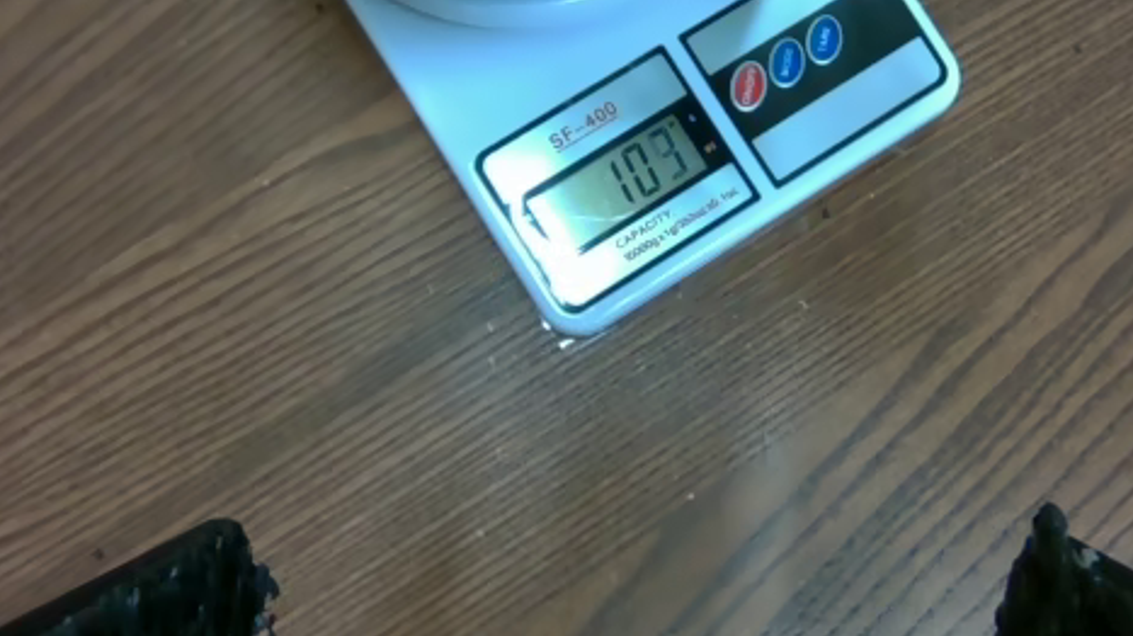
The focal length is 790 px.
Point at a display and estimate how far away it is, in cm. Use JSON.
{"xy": [651, 163], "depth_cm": 23.5}
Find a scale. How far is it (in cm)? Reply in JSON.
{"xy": [651, 100], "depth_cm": 23.6}
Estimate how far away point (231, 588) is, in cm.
9.1
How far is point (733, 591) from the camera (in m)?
0.230
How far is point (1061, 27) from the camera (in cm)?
26.5
